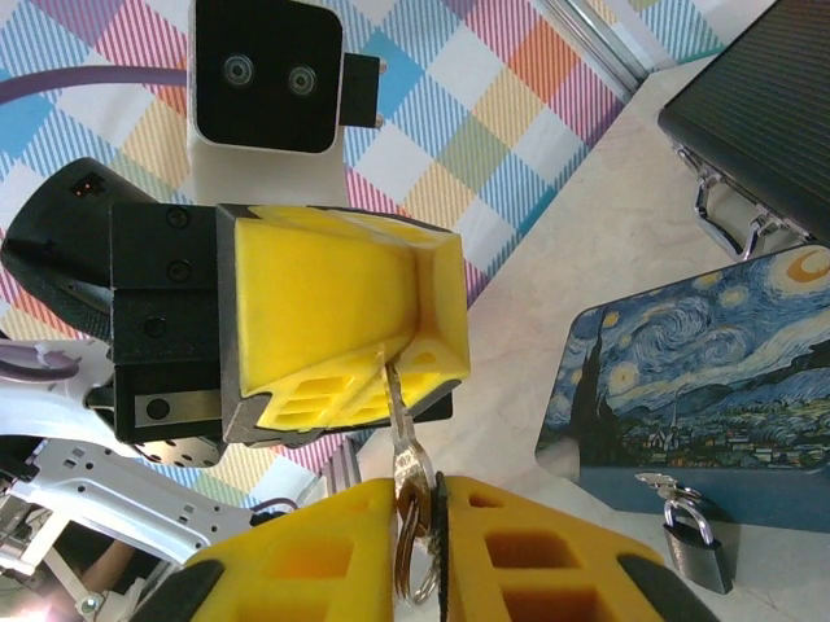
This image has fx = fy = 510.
(1) The thin silvery key at <400, 420> doesn't move. Which way, right or left, does the small dark padlock at <694, 546> need to travel in the image to reach it? Answer in JSON.
Solution: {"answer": "left"}
(2) If the goal is to move the gripper toward the blue starry-night box at <700, 376>, is the correct sideways direction left or right? Answer in JSON.
Solution: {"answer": "right"}
(3) So if the arm pushes the gripper 7.8 cm forward, do the fingertips end up past the small dark padlock at <694, 546> or not? Answer in JSON.
Solution: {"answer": false}
